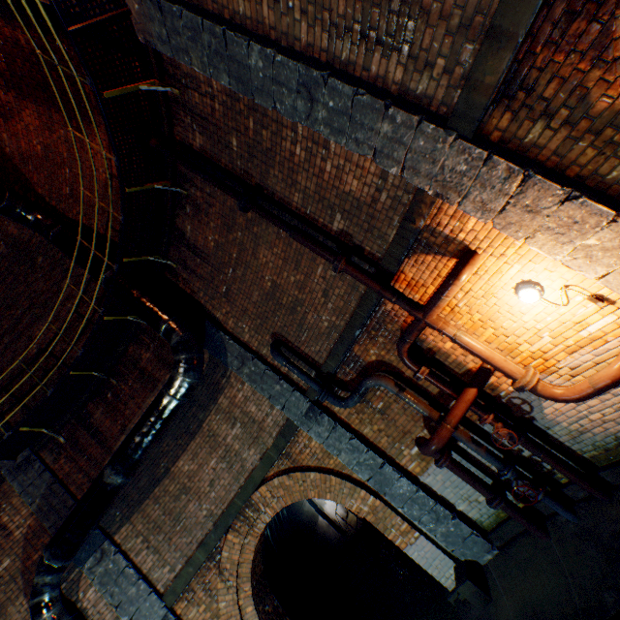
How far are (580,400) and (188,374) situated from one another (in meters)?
6.37

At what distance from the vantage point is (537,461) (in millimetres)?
5016

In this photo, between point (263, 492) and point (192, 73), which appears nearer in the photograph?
point (192, 73)

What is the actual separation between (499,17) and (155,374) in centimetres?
892

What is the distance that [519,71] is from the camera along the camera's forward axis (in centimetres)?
250

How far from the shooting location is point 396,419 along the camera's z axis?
6055 millimetres

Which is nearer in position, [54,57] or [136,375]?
[54,57]

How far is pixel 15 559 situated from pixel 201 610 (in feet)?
14.1

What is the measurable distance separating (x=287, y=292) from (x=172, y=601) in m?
7.12

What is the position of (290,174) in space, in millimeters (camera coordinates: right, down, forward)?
(-315, -2144, 4918)

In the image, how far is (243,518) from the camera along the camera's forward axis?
279 inches

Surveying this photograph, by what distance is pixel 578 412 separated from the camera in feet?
14.2

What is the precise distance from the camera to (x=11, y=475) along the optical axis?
7512mm

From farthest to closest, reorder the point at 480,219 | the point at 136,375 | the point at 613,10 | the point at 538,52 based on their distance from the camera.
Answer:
the point at 136,375, the point at 480,219, the point at 538,52, the point at 613,10

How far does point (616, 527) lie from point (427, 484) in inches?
106

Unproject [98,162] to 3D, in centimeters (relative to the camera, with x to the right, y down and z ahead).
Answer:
(-500, -349, 732)

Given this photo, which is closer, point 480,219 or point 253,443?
point 480,219

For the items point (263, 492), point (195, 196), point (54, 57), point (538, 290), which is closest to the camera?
point (538, 290)

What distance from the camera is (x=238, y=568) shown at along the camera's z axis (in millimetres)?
6973

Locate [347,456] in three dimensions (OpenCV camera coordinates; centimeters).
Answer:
(78, 306, 646)

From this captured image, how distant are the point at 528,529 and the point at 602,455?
1752 millimetres

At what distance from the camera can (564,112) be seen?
252 centimetres

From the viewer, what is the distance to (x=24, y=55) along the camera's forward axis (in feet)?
20.2
